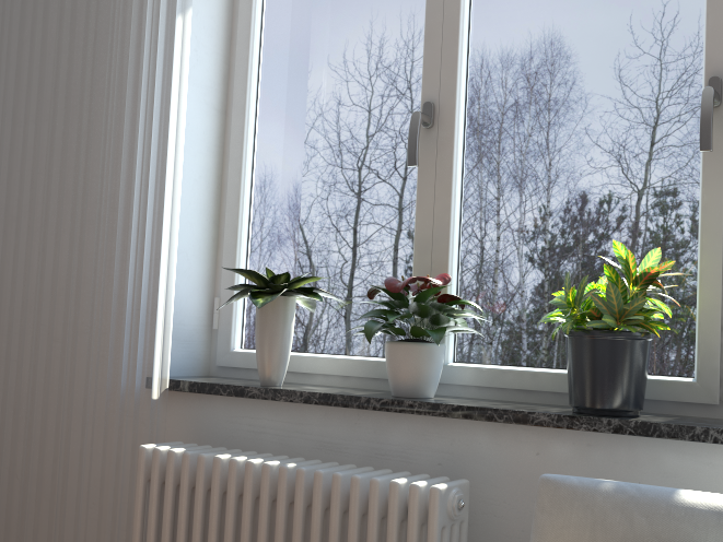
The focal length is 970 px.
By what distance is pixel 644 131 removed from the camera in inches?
90.5

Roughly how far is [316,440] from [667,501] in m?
1.03

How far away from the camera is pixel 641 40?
2.32 m

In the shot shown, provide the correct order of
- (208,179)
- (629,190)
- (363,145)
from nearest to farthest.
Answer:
(629,190) < (363,145) < (208,179)

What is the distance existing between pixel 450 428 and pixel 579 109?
0.86 metres

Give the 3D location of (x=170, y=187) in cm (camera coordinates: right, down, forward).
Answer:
(-52, -23, 267)

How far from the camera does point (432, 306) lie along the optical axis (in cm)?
236

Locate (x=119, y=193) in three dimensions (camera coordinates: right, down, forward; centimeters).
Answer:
(-68, -22, 278)

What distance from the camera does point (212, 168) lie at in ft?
9.70

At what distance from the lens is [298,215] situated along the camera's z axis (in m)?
2.86

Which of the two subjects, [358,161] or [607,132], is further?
[358,161]

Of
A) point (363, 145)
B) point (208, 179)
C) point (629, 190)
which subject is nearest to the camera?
point (629, 190)

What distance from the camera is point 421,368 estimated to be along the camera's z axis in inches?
92.1

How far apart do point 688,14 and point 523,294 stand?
2.58 ft

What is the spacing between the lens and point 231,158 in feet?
9.73

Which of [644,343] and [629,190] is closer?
[644,343]

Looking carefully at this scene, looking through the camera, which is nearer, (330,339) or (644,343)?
(644,343)

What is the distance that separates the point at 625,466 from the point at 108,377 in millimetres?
1458

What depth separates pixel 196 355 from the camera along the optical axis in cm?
291

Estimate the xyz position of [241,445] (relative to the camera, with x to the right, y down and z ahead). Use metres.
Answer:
(-0.31, 0.46, 2.58)

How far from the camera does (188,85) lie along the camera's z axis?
2.87 meters

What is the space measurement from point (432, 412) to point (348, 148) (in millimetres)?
894

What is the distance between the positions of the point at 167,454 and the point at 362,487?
1.85 ft
